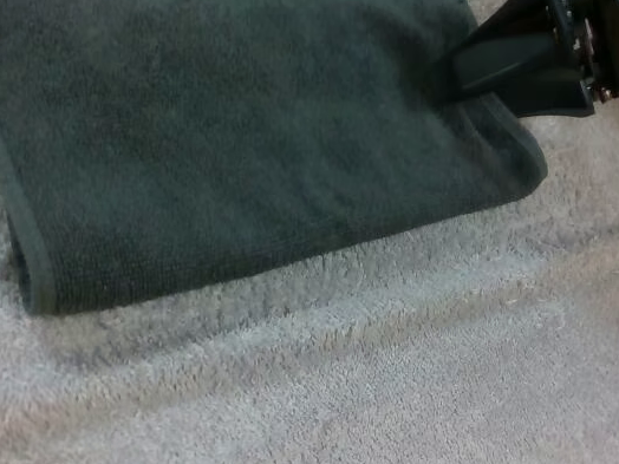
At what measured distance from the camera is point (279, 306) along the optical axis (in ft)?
1.138

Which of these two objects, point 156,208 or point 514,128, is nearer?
point 156,208

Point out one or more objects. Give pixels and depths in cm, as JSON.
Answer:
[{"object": "towel", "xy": [245, 122], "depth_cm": 36.4}]

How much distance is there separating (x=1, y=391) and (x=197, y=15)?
20.2 cm

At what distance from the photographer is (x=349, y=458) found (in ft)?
1.115

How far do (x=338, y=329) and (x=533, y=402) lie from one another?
0.134 m

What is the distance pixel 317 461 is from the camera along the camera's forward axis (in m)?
0.332

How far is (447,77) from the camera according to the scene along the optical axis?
0.422 metres

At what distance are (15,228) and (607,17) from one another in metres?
0.289

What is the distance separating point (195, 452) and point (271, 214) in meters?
0.117

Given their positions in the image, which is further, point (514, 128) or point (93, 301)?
point (514, 128)

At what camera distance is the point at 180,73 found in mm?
356

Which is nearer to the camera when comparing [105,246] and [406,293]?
[105,246]

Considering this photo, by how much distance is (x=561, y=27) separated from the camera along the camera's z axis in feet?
1.163

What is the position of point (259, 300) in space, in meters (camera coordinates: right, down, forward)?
(-0.024, 0.033, 0.343)

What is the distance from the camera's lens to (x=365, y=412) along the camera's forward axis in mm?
352

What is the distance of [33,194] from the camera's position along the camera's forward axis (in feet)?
1.000

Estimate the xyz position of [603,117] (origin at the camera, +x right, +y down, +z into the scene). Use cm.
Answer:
(21.1, -8.2, 51.6)
